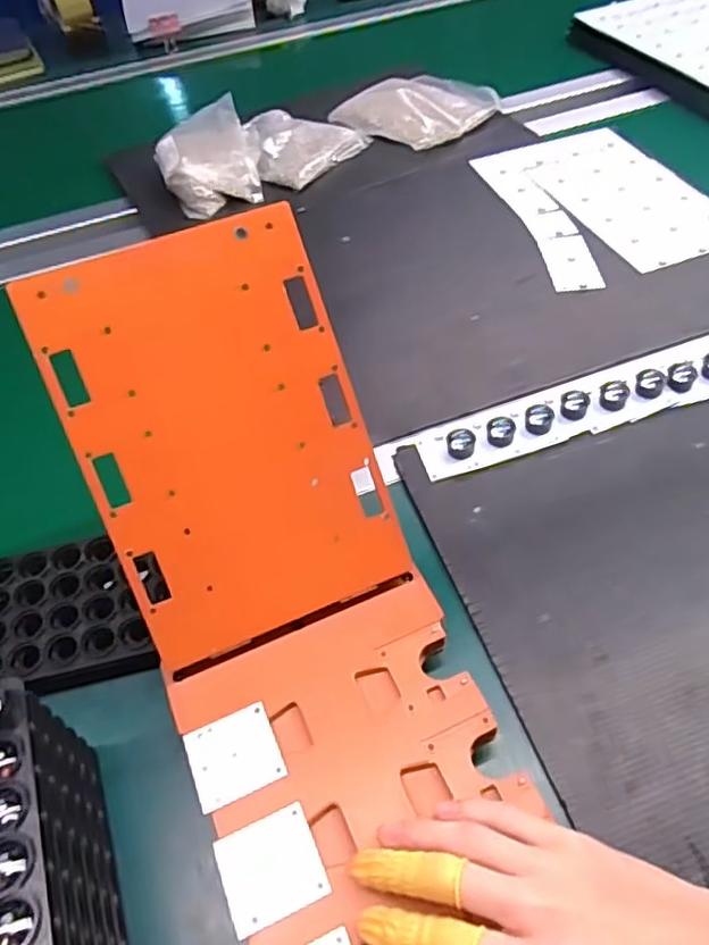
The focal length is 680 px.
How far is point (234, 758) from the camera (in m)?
0.376
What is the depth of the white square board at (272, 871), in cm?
33.9
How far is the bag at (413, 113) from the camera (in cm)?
88.2
